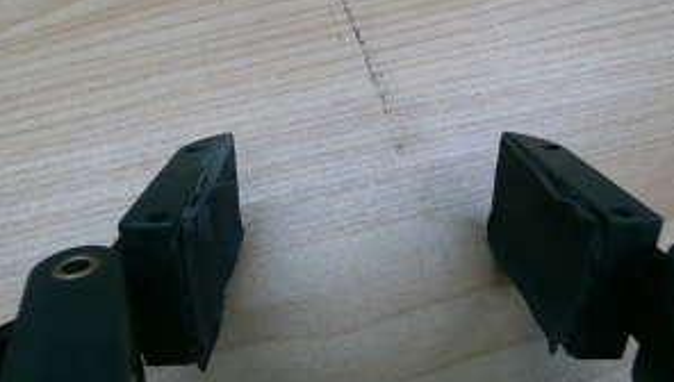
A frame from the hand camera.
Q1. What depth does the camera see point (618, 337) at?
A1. 3in

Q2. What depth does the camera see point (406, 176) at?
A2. 5in

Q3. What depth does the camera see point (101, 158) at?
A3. 5in

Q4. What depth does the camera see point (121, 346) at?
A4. 2in

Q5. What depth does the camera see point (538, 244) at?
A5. 3in

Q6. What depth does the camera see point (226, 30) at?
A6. 6in

